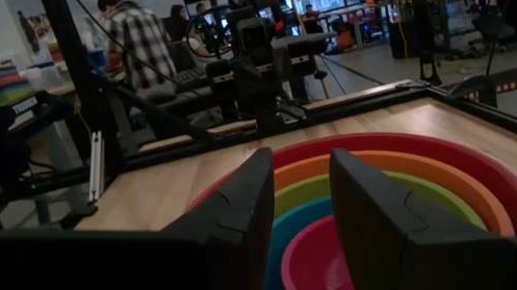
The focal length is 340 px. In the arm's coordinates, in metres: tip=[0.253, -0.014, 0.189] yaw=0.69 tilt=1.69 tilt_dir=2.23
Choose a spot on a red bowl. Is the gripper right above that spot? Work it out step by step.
Red bowl: pixel (313, 268)
Spot straight below the gripper: below the image
Offset right in the image: about -0.009 m
Offset up in the image: about 0.142 m
Image right, in the arm's axes = (cos(yaw), sin(yaw)) = (cos(0.69), sin(0.69)) = (0.771, 0.637)
Image up, in the arm's axes = (-sin(yaw), cos(yaw)) = (-0.637, 0.771)
Move = offset right * image right + offset up * image up = -0.009 * (0.771, 0.637) + 0.142 * (-0.637, 0.771) = (-0.097, 0.104) m
Goal = tip + move = (0.253, -0.014) + (-0.097, 0.104) = (0.156, 0.090) m
Length of the move = sqrt((-0.097)^2 + 0.104^2) = 0.142 m
Lined up (within 0.02 m)? 0.142 >= 0.02, so no
